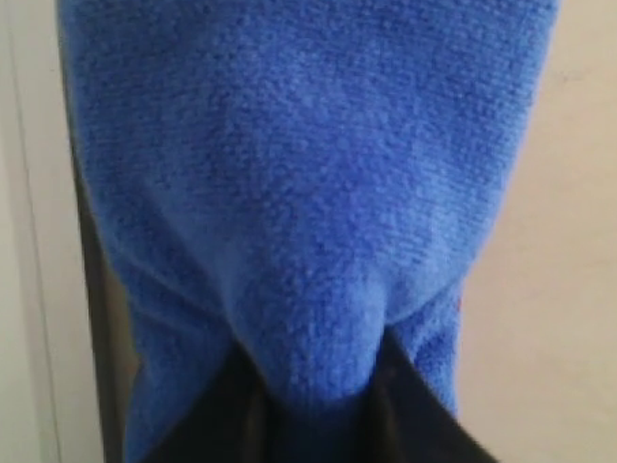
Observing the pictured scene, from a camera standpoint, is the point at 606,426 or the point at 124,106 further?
the point at 606,426

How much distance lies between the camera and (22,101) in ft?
0.456

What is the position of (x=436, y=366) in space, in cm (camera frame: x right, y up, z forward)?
(2.3, -2.4, 12.0)

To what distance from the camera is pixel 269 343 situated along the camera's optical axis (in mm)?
89

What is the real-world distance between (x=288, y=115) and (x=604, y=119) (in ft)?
0.255

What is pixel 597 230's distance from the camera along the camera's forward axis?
139 mm

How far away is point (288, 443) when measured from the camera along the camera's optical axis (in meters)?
0.086

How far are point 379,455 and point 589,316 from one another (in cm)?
8.2

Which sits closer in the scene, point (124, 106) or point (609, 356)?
point (124, 106)

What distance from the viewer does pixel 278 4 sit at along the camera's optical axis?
92 millimetres

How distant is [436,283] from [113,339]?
0.261 ft

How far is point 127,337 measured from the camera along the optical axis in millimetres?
148

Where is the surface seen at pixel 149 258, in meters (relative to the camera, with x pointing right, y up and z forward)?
(-0.024, -0.004, 0.103)

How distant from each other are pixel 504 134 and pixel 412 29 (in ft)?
0.071

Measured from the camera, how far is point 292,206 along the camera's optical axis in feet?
0.295

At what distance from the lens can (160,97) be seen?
95mm

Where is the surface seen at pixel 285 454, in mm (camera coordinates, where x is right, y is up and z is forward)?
(-3, -27, 84)

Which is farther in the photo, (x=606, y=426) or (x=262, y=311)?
(x=606, y=426)

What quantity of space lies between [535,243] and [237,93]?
78 millimetres

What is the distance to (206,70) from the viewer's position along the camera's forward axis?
0.092 metres

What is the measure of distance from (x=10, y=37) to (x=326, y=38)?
3.07 inches
